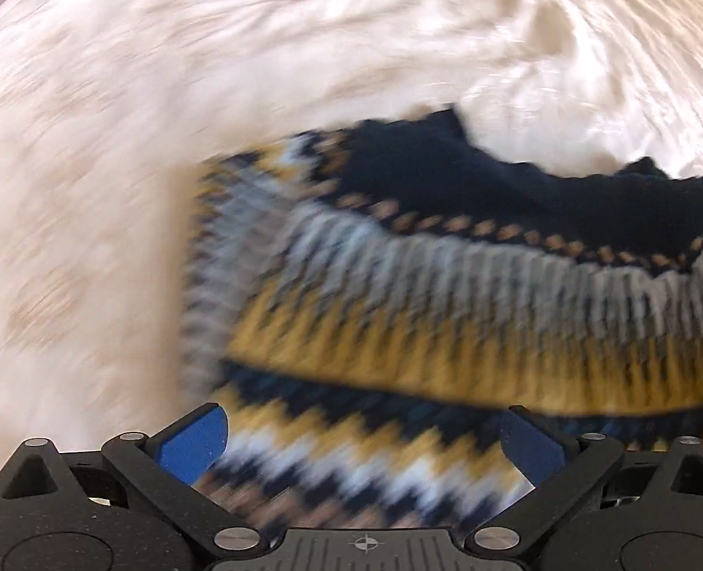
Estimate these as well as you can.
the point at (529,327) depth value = 8.0 inches.
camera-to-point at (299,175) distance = 9.4 inches.
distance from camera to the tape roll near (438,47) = Can't see any tape roll.
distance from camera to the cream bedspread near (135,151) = 9.9 inches.
